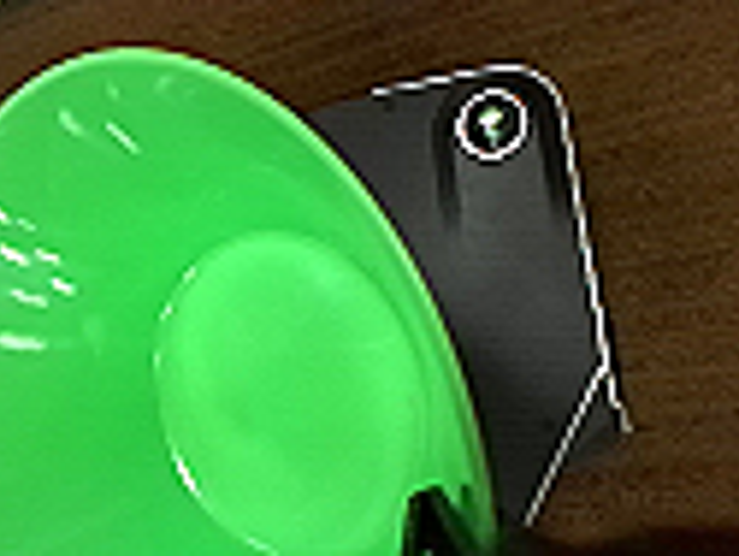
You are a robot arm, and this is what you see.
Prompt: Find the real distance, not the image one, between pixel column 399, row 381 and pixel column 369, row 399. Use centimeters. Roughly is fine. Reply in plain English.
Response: The straight-line distance between pixel column 399, row 381 and pixel column 369, row 399 is 1 centimeter.

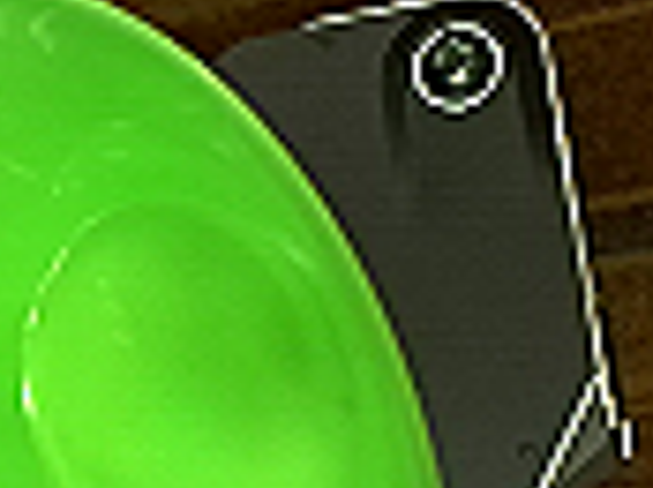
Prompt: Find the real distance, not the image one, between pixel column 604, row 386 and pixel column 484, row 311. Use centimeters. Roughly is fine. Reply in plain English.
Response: The straight-line distance between pixel column 604, row 386 and pixel column 484, row 311 is 9 centimeters.

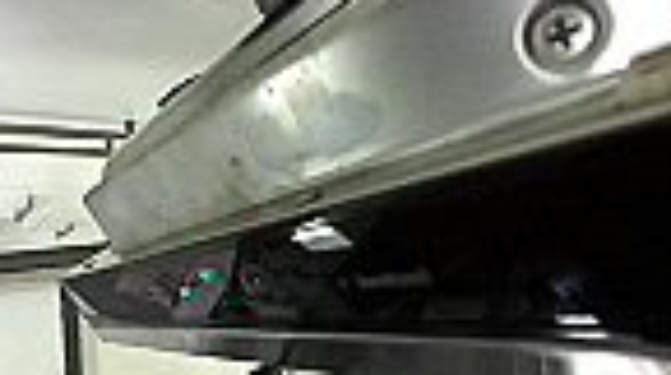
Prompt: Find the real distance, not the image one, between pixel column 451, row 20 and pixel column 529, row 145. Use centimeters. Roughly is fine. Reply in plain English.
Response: The straight-line distance between pixel column 451, row 20 and pixel column 529, row 145 is 5 centimeters.

